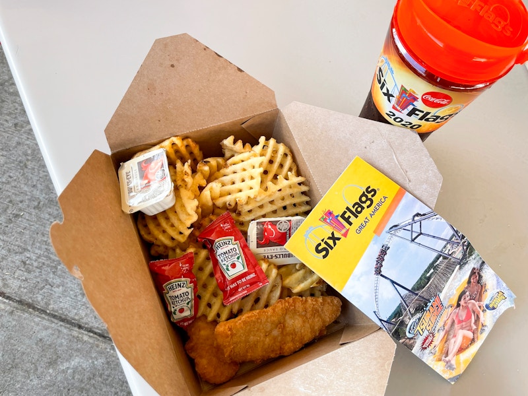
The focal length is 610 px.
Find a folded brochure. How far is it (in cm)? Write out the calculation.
Pixel: (402, 268)
Edges: (323, 197), (484, 339)
Size in pixels = sqrt((484 - 323)^2 + (339 - 197)^2) = 215 px
True size: about 17.8 cm
Distance from the camera = focal length * true size / size in pixels = 610 * 17.8 / 215 = 50.5 cm
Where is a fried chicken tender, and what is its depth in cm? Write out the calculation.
Pixel: (276, 327)
Edges: (220, 346), (340, 307)
Size in pixels = sqrt((340 - 220)^2 + (346 - 307)^2) = 126 px
True size: about 10.7 cm
Distance from the camera = focal length * true size / size in pixels = 610 * 10.7 / 126 = 51.8 cm
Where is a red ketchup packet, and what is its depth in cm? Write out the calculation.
Pixel: (231, 259)
Edges: (216, 219), (246, 295)
Size in pixels = sqrt((246 - 216)^2 + (295 - 219)^2) = 82 px
True size: about 7.2 cm
Distance from the camera = focal length * true size / size in pixels = 610 * 7.2 / 82 = 53.6 cm
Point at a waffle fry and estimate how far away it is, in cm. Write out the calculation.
Pixel: (175, 214)
Edges: (154, 251), (190, 160)
Size in pixels = sqrt((190 - 154)^2 + (251 - 160)^2) = 98 px
True size: about 8.5 cm
Distance from the camera = focal length * true size / size in pixels = 610 * 8.5 / 98 = 52.9 cm
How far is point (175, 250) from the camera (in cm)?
54.0
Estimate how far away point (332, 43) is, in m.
0.663
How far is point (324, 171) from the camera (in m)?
0.531
